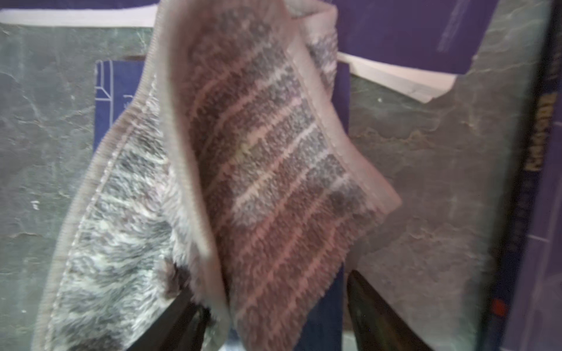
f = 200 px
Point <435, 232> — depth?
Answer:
10.3 cm
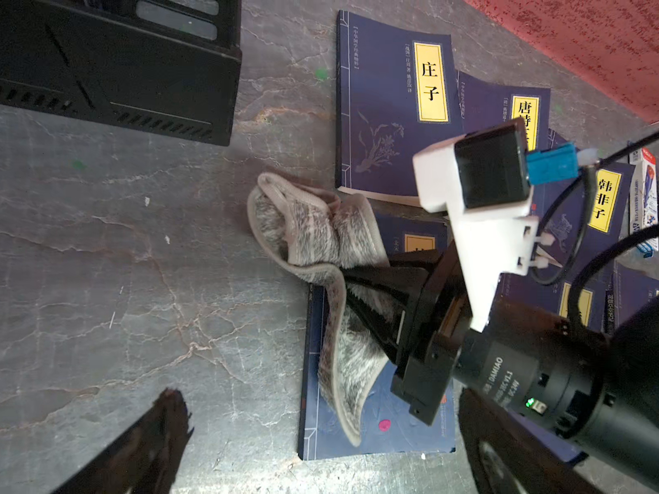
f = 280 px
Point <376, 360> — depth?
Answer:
20.3 cm
